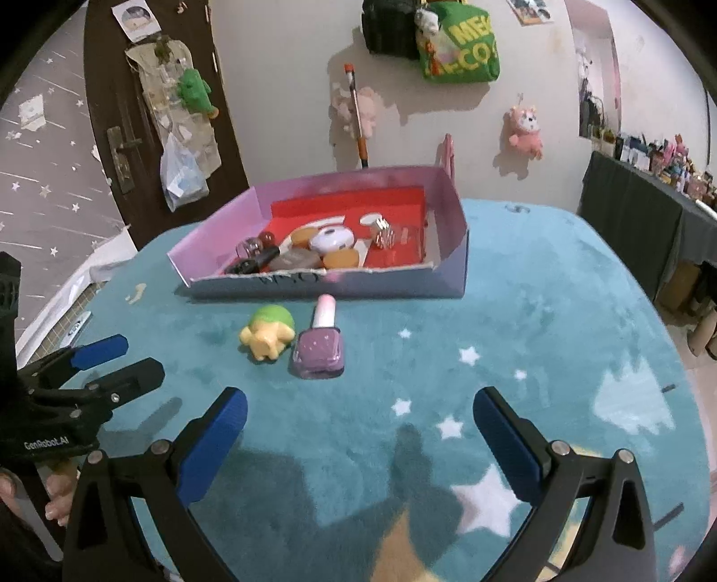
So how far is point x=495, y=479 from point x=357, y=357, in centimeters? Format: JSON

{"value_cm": 13.0}

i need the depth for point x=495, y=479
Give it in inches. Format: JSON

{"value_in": 4.7}

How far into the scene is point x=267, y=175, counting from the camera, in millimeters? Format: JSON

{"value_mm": 1304}

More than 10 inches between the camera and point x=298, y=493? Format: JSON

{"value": false}

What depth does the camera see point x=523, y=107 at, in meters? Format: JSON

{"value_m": 0.807}

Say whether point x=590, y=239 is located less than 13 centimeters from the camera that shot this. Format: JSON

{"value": false}

